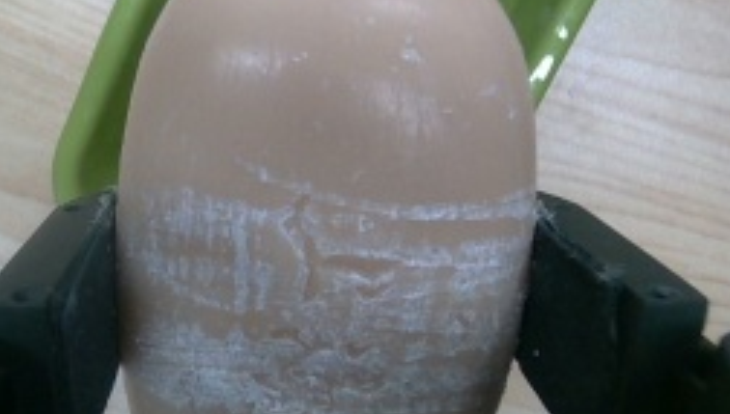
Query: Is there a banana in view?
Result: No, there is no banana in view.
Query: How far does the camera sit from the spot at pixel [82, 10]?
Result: 0.158 m
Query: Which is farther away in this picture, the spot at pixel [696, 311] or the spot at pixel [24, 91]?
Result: The spot at pixel [24, 91]
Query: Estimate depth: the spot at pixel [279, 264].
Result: 0.073 m
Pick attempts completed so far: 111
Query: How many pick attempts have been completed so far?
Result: So far, 111 pick attempts have been completed.
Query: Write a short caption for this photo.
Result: Gripper holding a worn tan object
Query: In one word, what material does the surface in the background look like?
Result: Wood
